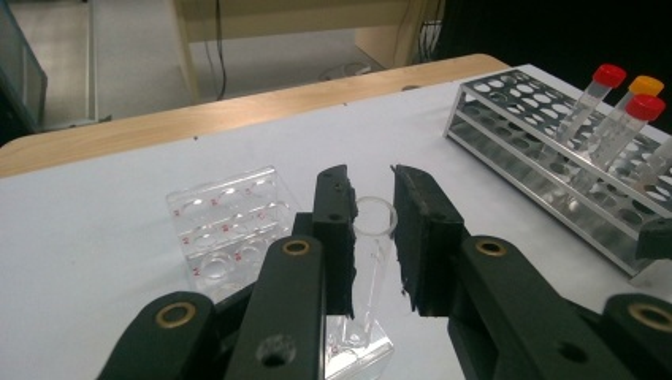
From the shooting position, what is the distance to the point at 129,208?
313mm

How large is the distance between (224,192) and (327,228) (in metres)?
0.177

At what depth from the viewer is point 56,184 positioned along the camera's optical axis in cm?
32.5

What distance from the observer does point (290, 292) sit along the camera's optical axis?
0.061m

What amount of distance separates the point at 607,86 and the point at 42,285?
482mm

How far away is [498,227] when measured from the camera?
33.4 centimetres

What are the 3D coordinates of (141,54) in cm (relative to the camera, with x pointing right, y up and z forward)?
(-114.8, 80.5, 202.2)

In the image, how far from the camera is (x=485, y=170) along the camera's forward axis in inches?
15.48

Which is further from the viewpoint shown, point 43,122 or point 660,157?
point 43,122

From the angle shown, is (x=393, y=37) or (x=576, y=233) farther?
(x=393, y=37)

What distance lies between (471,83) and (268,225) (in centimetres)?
29.8

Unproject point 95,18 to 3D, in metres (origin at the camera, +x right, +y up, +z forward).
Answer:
(-1.666, 1.197, 2.369)

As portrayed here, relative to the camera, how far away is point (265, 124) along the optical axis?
423mm

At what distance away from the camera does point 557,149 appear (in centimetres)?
31.8

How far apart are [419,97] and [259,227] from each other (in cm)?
36.5

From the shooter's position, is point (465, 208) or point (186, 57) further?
point (186, 57)

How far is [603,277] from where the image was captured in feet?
0.985

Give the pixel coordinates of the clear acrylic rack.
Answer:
(230, 230)
